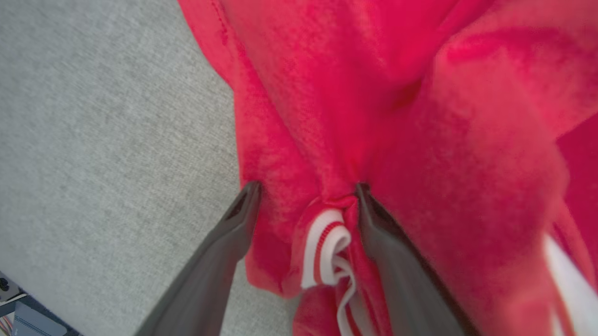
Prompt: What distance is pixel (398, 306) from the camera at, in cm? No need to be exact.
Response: Looks like 6 centimetres.

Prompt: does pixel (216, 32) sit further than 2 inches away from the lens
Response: yes

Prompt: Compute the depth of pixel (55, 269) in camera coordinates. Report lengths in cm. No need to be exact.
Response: It's 13 centimetres away.

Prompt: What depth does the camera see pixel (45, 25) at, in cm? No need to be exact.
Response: Estimated at 10 centimetres.

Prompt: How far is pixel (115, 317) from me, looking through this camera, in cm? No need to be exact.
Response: Estimated at 13 centimetres.

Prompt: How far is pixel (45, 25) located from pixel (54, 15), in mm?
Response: Close to 7 millimetres.

